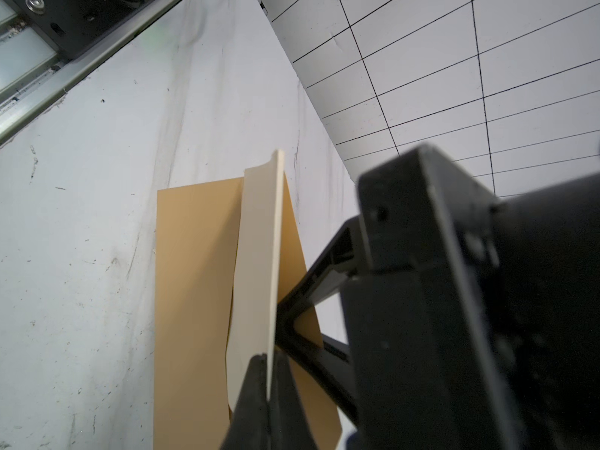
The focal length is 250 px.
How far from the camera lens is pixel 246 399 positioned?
7.0 cm

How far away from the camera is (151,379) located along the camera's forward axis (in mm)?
226

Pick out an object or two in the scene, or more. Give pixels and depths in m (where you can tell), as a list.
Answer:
- white table [53,253]: 0.172 m
- letter paper [259,253]

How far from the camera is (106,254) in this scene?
0.202 meters

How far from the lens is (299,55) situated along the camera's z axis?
0.521m

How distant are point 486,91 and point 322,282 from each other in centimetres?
60.1

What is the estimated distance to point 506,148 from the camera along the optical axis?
616 millimetres

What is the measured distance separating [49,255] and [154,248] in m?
0.081

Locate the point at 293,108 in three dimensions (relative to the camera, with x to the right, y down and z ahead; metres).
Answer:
(-0.016, -0.204, 0.479)

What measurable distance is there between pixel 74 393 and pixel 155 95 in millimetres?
264

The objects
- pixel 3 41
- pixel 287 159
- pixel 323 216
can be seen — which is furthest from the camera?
pixel 323 216

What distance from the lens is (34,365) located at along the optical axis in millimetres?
159

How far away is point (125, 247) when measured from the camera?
215 millimetres

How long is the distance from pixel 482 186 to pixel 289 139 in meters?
0.412

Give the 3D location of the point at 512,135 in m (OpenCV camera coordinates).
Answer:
(0.443, -0.176, 0.593)

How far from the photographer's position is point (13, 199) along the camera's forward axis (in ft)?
0.512

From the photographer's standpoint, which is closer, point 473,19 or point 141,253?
point 141,253

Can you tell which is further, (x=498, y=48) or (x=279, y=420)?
(x=498, y=48)
